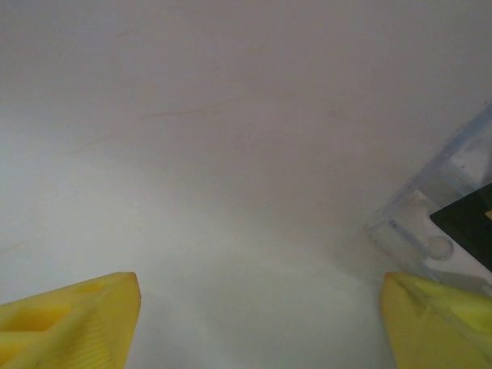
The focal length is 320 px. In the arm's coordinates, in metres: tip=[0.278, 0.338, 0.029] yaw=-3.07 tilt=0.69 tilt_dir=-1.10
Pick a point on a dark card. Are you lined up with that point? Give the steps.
Dark card: at (485, 223)
Going straight down, the gripper lands at: (275, 280)
Offset right in the picture: about 0.060 m
Offset up in the picture: about 0.020 m
Picture right, in the arm's axes = (cos(yaw), sin(yaw)) = (cos(-3.07), sin(-3.07)) = (-0.997, -0.072)
Picture up, in the arm's axes = (-sin(yaw), cos(yaw)) = (0.072, -0.997)
Move = offset right * picture right + offset up * picture up = 0.060 * (-0.997, -0.072) + 0.020 * (0.072, -0.997) = (-0.058, -0.024) m
Target = tip + move = (0.278, 0.338) + (-0.058, -0.024) = (0.220, 0.314) m
Length of the move = sqrt((-0.058)^2 + (-0.024)^2) = 0.063 m
Lined up (within 0.02 m)? 0.063 >= 0.02, so no
